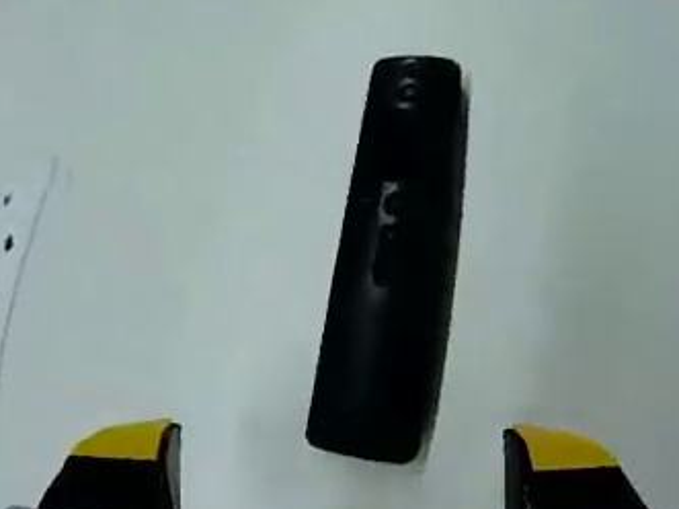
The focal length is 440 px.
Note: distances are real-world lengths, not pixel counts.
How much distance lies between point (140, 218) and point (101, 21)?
7.63 inches

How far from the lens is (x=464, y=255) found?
162 mm

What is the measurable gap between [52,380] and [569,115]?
290mm

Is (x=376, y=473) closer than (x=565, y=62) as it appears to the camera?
Yes

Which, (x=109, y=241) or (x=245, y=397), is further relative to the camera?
(x=109, y=241)

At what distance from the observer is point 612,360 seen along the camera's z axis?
138 mm

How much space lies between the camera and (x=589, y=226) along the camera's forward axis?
0.153 m

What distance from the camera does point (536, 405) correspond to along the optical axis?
0.465ft

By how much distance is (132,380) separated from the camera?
0.181 meters

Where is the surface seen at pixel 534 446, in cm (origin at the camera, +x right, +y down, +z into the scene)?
(4.5, 4.6, 8.8)

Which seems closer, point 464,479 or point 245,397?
point 464,479

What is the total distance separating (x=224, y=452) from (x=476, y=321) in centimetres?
11.4

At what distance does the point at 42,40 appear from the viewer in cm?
28.8

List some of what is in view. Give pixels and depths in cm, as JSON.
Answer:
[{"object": "remote control", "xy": [390, 257], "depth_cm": 15.6}, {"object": "table", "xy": [655, 95], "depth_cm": 15.7}]

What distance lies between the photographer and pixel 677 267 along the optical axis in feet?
0.454

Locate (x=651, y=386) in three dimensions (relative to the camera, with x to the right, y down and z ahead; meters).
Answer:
(0.119, 0.055, 0.131)

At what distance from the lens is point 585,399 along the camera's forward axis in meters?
0.137

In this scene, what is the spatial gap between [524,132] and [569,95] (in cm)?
3.2
